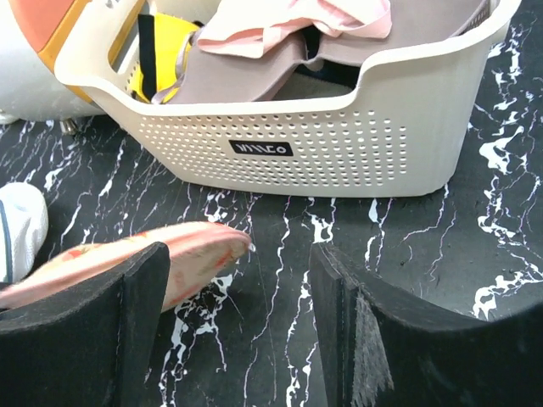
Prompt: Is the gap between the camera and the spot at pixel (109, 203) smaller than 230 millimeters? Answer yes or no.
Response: No

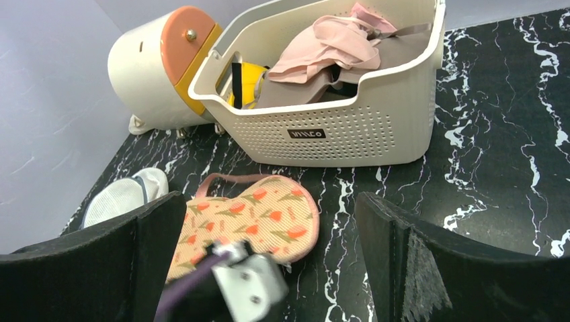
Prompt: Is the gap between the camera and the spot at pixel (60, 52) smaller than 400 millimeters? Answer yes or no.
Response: No

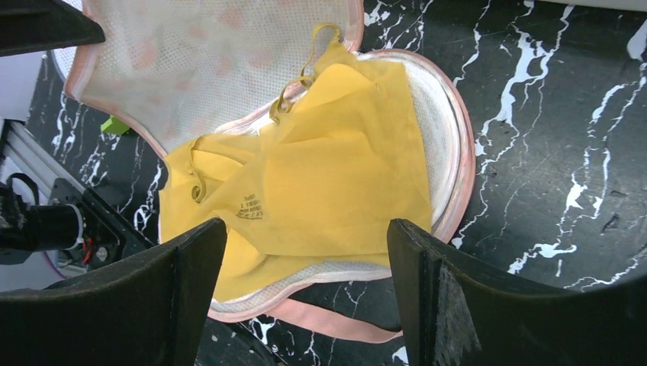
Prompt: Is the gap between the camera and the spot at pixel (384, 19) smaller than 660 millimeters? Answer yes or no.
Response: Yes

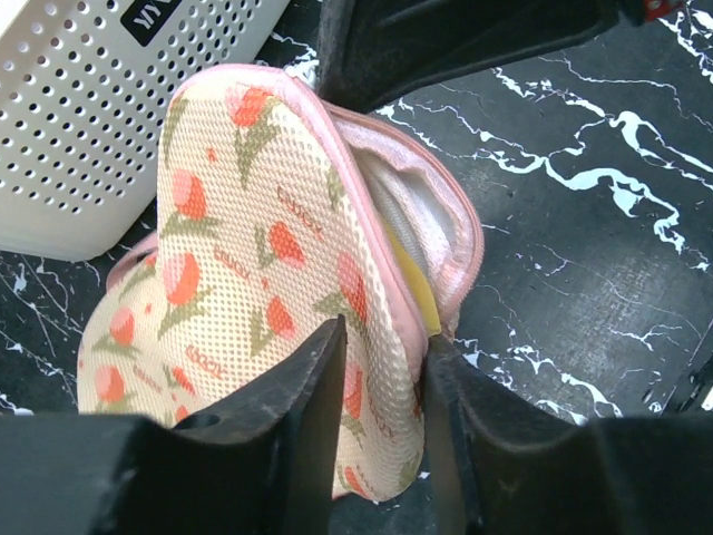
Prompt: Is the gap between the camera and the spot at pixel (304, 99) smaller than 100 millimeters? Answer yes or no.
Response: No

